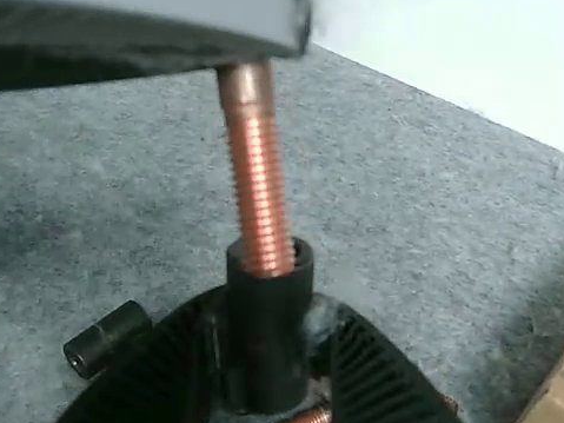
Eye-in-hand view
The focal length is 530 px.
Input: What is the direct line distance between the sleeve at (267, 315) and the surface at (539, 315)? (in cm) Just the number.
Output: 23.4
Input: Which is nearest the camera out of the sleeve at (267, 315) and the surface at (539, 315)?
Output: sleeve at (267, 315)
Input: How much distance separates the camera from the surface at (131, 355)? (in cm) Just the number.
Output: 9.9
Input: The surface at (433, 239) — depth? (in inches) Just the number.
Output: 12.9
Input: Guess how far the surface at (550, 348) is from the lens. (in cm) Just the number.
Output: 27.1
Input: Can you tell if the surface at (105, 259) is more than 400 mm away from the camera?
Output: No
